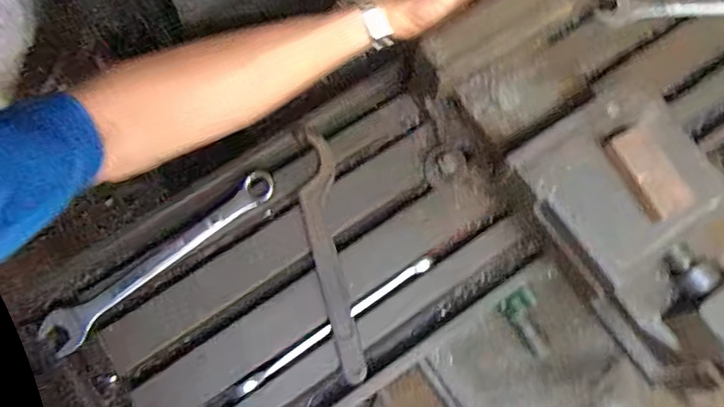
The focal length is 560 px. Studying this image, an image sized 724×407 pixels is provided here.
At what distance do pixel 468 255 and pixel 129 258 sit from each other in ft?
1.08

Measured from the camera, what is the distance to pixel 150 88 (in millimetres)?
403

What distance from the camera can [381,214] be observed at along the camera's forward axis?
56.0 cm

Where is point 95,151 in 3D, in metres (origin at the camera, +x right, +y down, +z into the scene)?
(-0.180, -0.035, 0.379)

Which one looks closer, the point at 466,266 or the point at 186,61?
the point at 186,61

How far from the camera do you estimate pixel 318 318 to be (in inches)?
20.83

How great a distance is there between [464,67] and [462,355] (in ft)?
1.16

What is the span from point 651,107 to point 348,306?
317 millimetres

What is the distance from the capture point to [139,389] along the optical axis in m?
0.51

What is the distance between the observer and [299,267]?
545 millimetres

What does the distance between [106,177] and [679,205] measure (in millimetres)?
437

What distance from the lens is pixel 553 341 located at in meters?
0.65

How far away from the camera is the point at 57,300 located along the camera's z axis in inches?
21.06

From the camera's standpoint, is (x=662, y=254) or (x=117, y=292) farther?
(x=117, y=292)

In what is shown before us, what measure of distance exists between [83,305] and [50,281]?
0.05 m

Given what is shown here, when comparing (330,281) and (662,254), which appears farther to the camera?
(330,281)

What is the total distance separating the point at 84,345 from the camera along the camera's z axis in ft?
1.68

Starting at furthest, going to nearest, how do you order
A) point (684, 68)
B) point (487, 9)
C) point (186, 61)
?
point (684, 68) > point (487, 9) > point (186, 61)

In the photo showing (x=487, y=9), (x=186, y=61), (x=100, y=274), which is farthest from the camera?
(x=100, y=274)

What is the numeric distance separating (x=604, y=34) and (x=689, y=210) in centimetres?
25.7

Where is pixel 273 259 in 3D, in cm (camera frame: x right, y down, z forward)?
(-8.6, 5.4, 54.8)

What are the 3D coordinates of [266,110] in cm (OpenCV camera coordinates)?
(-7.9, -7.7, 46.6)

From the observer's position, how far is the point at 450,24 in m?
0.50
